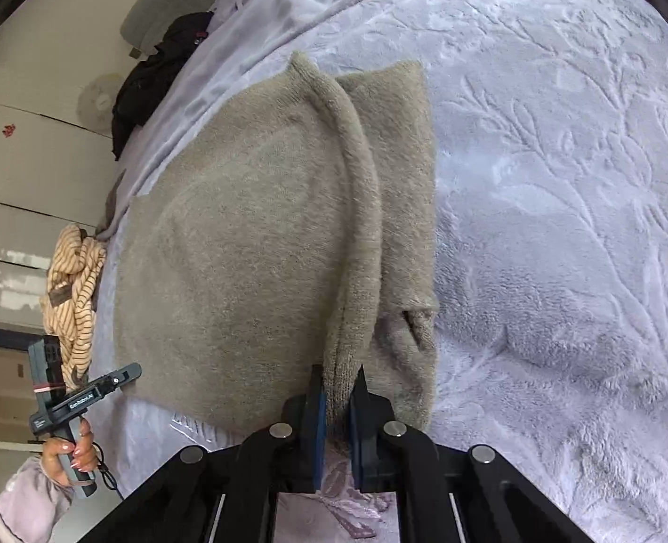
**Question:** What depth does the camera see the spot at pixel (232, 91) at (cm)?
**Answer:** 27.2 cm

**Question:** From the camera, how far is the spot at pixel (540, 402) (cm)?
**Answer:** 8.5 cm

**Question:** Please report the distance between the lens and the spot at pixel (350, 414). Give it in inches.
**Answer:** 3.4 in

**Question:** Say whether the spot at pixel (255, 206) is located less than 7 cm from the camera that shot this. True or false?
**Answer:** false

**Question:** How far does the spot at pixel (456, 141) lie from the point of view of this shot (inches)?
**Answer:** 5.1 in

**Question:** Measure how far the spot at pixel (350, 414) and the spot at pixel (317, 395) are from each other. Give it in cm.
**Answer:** 1.5 cm

